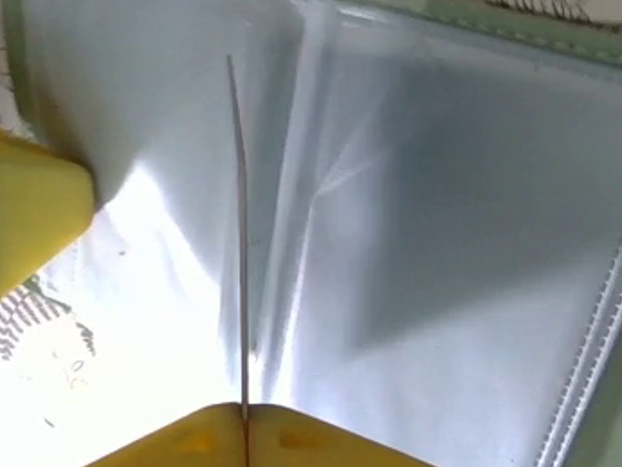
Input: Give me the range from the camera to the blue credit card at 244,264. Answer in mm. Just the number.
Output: 155
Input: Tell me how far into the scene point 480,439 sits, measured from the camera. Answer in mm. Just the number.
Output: 146
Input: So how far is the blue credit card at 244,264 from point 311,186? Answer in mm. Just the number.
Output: 24
